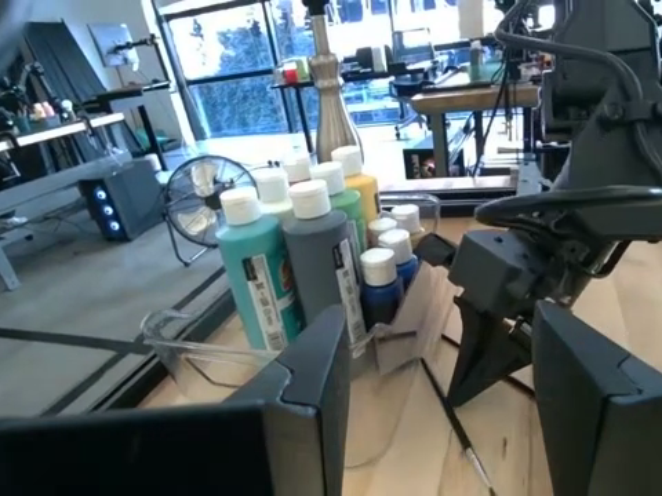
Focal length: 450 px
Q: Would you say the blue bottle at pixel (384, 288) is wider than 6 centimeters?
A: no
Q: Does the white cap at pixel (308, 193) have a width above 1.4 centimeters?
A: yes
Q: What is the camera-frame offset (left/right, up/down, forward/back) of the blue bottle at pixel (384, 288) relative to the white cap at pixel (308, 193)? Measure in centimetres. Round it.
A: right: 5 centimeters; down: 7 centimeters; forward: 3 centimeters
